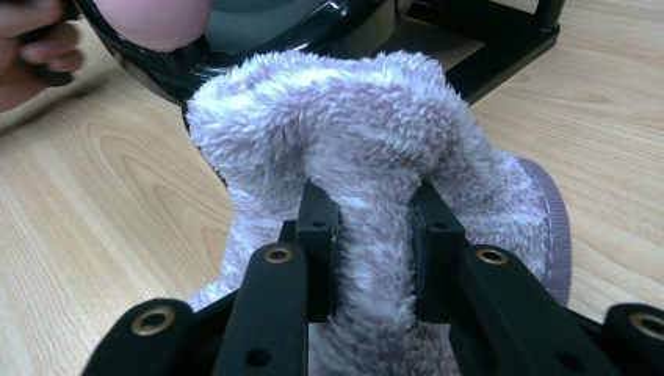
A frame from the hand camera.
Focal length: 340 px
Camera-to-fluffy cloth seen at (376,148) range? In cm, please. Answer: 8.8
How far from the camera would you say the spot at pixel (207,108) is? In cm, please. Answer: 9.0
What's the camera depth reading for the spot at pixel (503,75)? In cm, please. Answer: 24.1
